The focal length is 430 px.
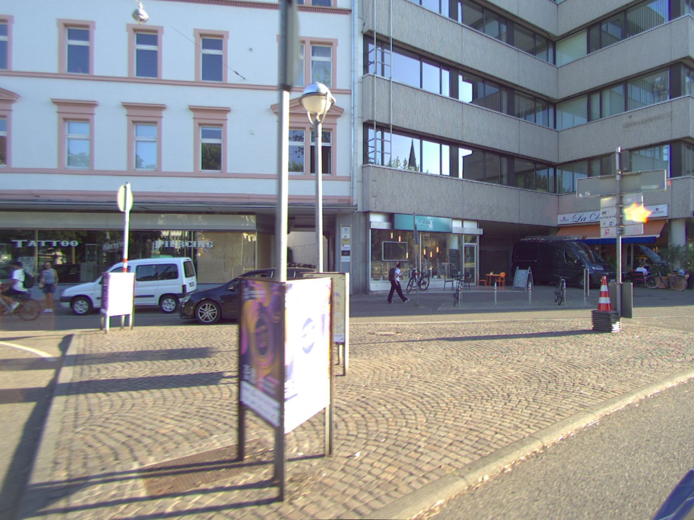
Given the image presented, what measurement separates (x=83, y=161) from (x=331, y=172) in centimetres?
1046

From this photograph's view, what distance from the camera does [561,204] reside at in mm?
26587

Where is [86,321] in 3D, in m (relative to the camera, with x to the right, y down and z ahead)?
(-7.18, 1.64, 12.10)

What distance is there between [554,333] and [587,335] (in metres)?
0.60

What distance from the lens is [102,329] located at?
9.65m

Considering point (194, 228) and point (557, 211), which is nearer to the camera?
point (194, 228)

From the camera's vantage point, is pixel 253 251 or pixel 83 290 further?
pixel 253 251

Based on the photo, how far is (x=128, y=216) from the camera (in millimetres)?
9802

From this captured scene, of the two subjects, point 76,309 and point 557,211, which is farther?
point 557,211

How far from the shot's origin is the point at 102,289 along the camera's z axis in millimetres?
9717

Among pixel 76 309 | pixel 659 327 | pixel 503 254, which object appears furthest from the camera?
pixel 503 254

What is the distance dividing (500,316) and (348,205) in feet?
26.1

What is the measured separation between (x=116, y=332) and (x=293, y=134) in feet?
26.8

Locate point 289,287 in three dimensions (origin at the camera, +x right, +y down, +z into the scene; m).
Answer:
(-0.34, 0.16, 2.60)

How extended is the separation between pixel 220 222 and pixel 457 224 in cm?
1170

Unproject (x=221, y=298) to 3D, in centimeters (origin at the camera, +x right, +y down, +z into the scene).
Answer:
(-328, 98, 1142)

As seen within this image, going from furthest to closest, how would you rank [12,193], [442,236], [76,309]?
[442,236] → [12,193] → [76,309]

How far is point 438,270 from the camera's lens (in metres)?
21.8

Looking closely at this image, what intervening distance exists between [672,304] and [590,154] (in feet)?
42.1

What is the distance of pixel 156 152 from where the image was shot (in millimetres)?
18471

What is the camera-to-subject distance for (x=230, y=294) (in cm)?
1149

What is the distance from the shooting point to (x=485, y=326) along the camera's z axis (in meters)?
9.73

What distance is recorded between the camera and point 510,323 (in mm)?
10260
